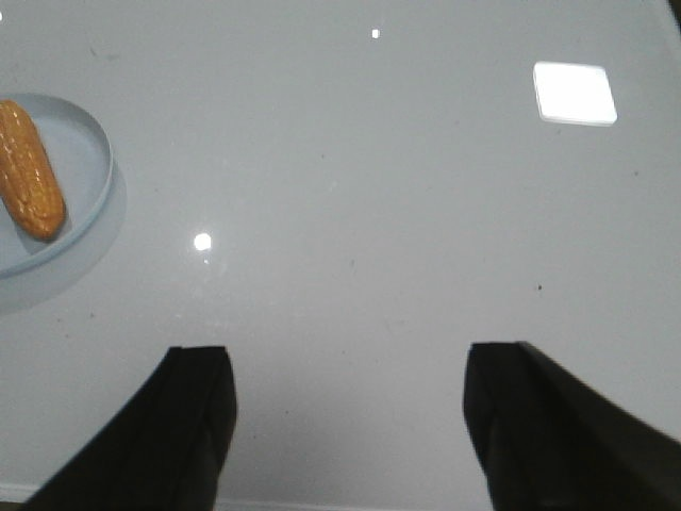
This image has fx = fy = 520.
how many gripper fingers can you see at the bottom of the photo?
there are two gripper fingers.

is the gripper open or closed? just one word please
open

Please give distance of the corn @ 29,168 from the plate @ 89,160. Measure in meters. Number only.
0.059

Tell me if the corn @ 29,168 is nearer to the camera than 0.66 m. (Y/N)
Y

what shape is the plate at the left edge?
round

